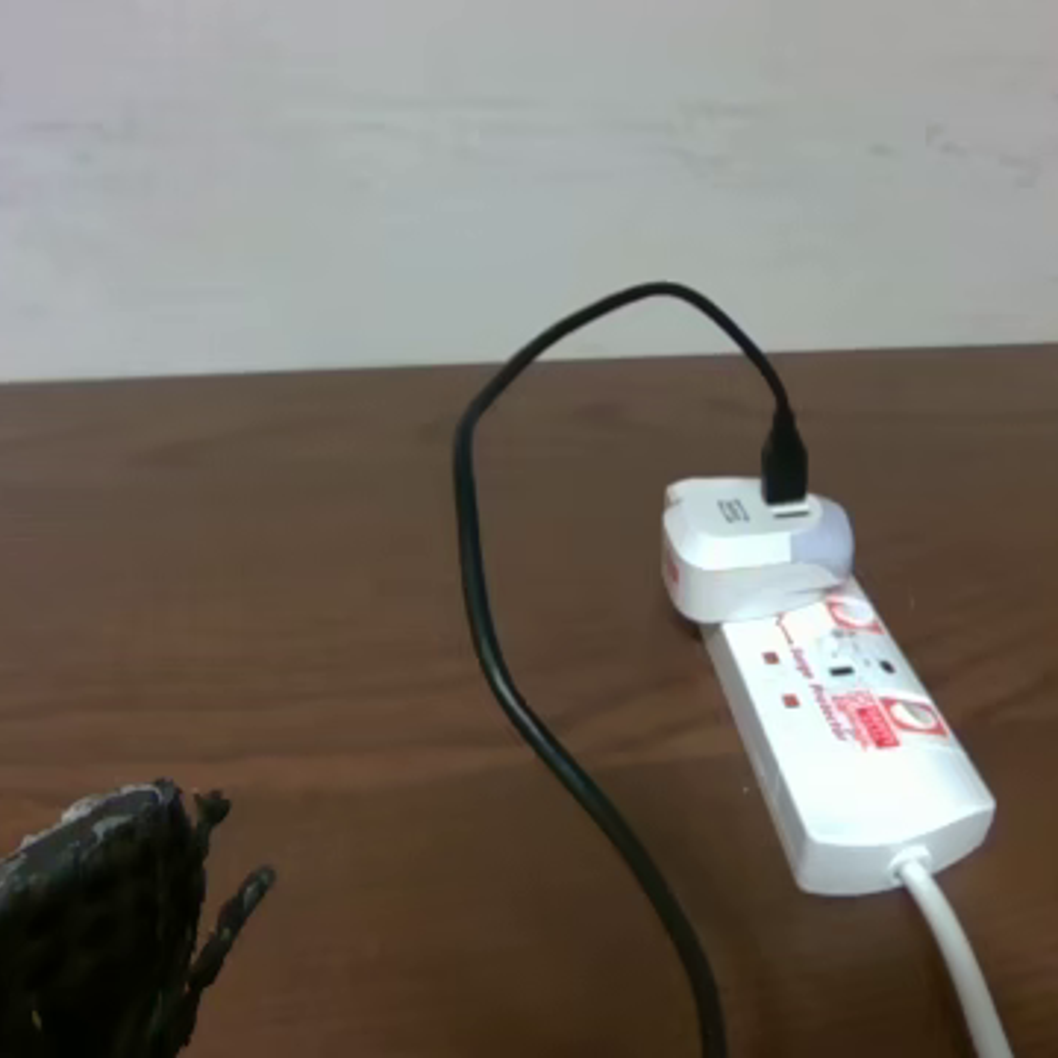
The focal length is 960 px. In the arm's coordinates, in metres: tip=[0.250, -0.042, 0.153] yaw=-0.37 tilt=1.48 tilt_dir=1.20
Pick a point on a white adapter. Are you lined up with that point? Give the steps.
White adapter: at (756, 556)
Where the gripper would land, going straight down: below the picture
Error right in the picture ≈ 0.035 m
Error up in the picture ≈ 0.230 m
Picture right, in the arm's axes = (cos(yaw), sin(yaw)) = (cos(-0.37), sin(-0.37)) = (0.932, -0.362)
Picture up, in the arm's axes = (-sin(yaw), cos(yaw)) = (0.362, 0.932)
Move = error right * picture right + error up * picture up = 0.035 * (0.932, -0.362) + 0.230 * (0.362, 0.932) = (0.116, 0.202) m
New position = tip + move = (0.250, -0.042) + (0.116, 0.202) = (0.366, 0.160) m
Distance to move = sqrt(0.116^2 + 0.202^2) = 0.233 m
Lined up (within 0.02 m)? 0.233 >= 0.02, so no
